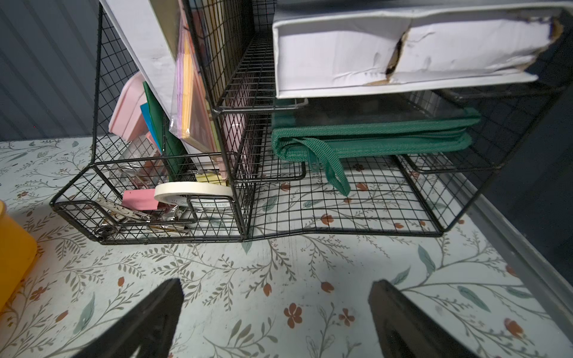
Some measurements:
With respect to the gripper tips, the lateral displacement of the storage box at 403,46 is 7.7 cm right.
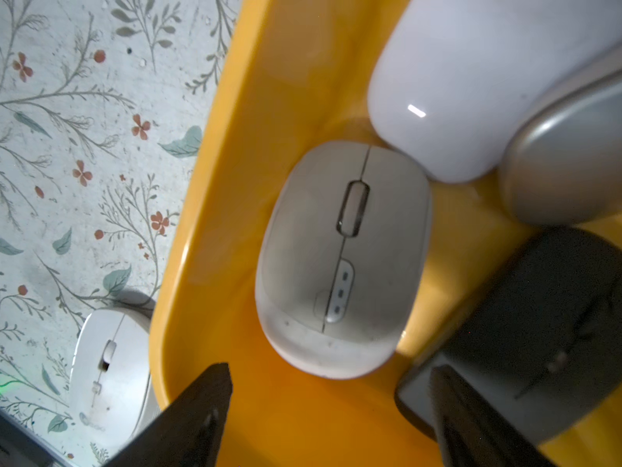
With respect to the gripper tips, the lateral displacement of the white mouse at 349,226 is 0.5 cm right.
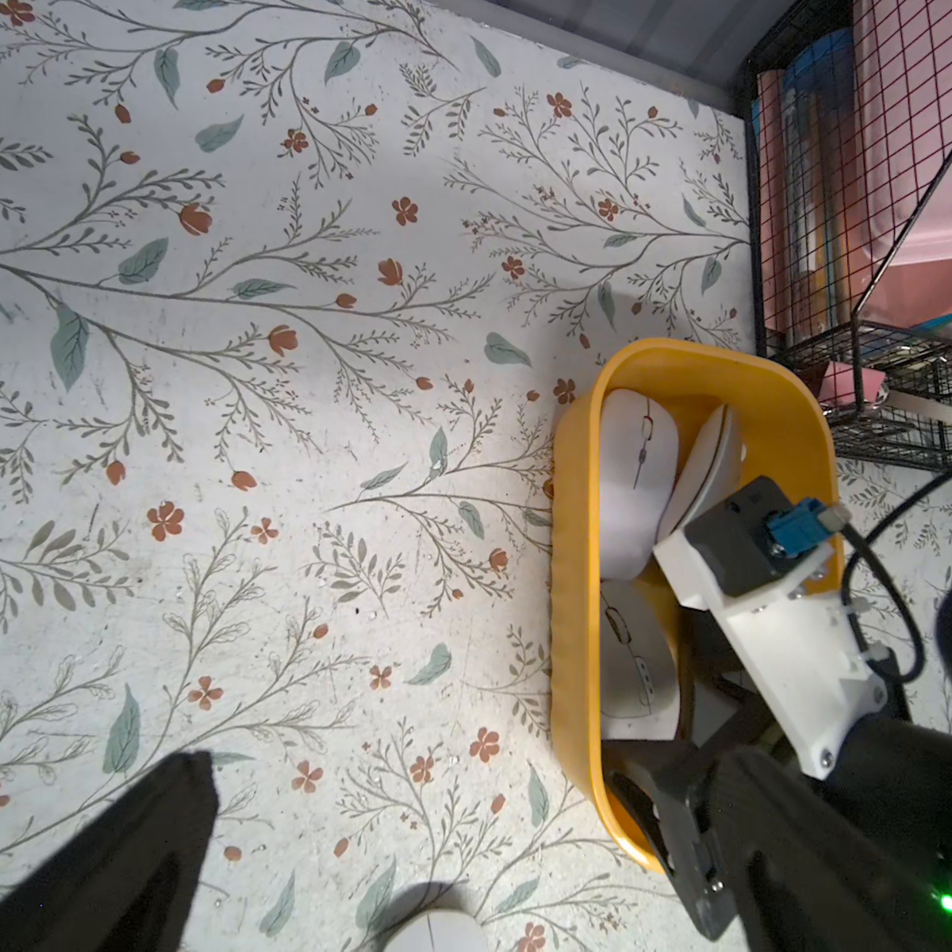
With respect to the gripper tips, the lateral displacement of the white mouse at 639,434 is 10.4 cm right.
